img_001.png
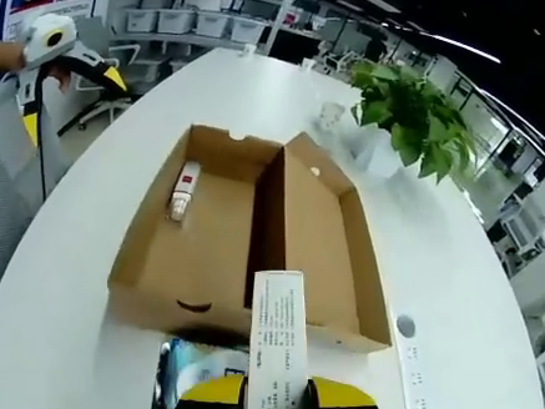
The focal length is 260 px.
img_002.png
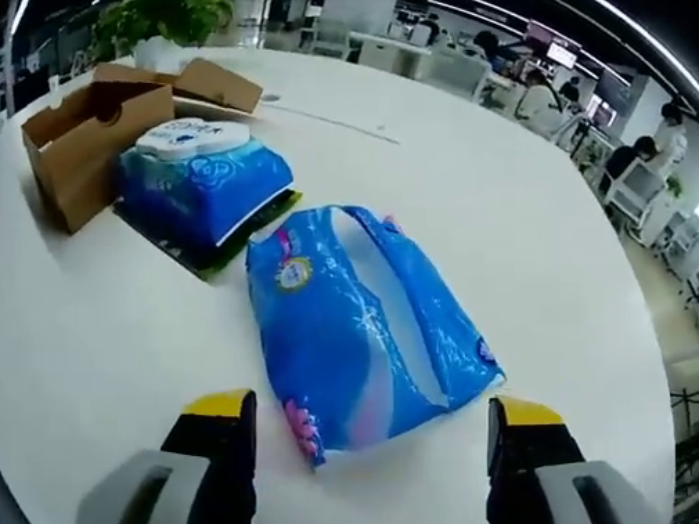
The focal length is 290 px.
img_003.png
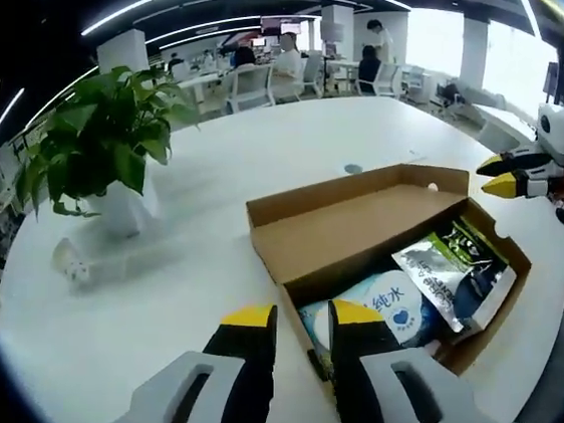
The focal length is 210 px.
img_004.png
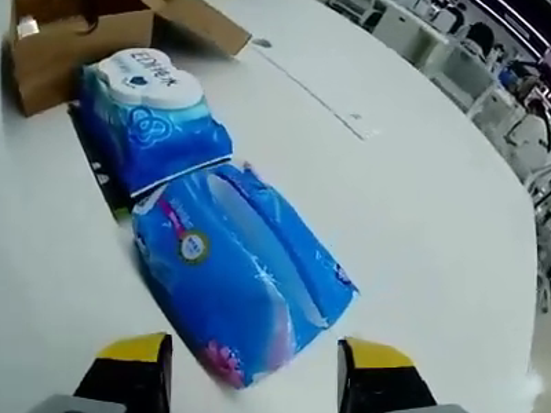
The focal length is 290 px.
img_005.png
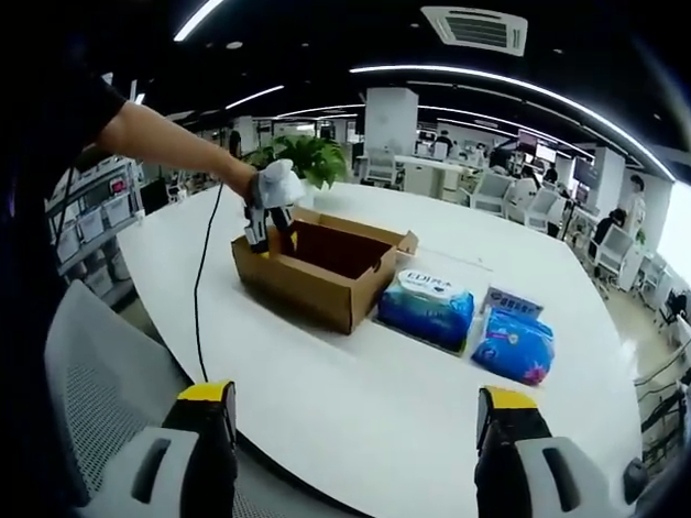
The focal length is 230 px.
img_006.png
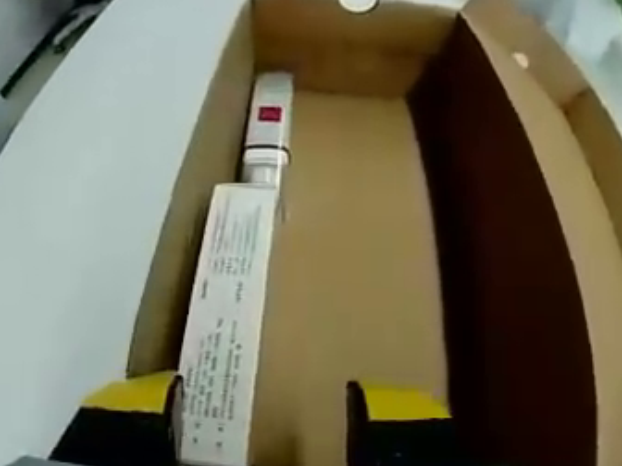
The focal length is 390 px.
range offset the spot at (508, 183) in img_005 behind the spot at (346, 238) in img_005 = 1.613 m
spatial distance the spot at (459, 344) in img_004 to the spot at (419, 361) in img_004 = 0.073 m
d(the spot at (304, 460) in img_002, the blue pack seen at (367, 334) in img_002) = 0.078 m
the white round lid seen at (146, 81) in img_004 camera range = 0.192 m
